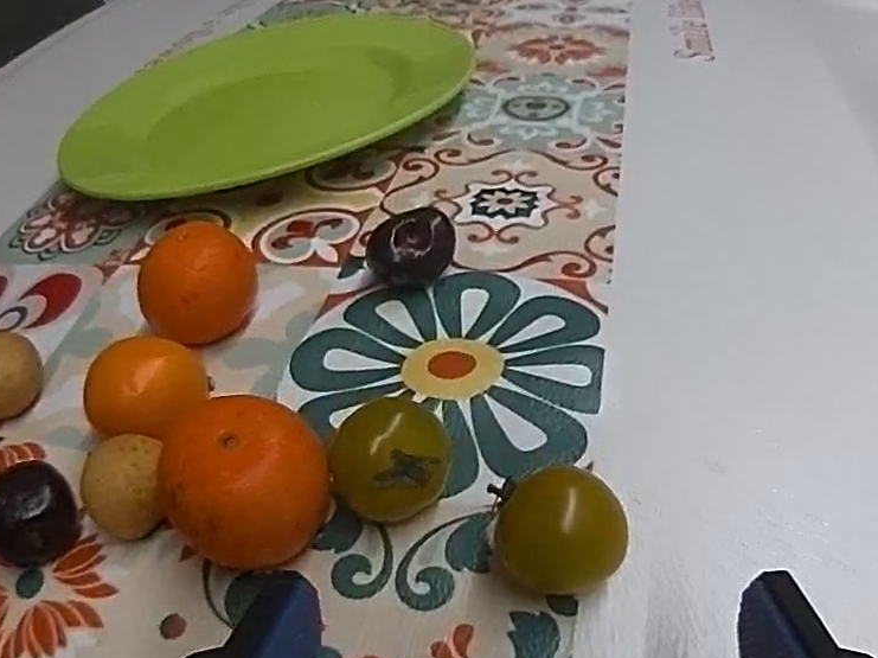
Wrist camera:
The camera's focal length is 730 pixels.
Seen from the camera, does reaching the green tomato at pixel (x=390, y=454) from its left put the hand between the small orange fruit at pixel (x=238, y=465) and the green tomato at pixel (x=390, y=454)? yes
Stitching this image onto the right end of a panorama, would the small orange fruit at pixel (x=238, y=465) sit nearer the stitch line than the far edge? yes
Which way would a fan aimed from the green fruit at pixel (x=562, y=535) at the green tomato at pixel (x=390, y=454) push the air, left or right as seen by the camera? left
